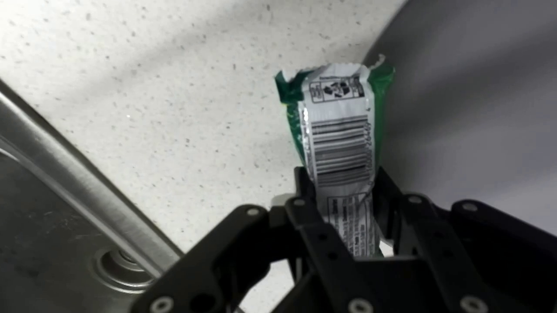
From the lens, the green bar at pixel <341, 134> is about 141 mm away.
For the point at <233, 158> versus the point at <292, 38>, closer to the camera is the point at <292, 38>.
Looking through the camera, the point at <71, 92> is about 205 mm away.
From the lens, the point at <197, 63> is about 196 mm away.
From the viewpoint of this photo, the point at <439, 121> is 216 mm away.
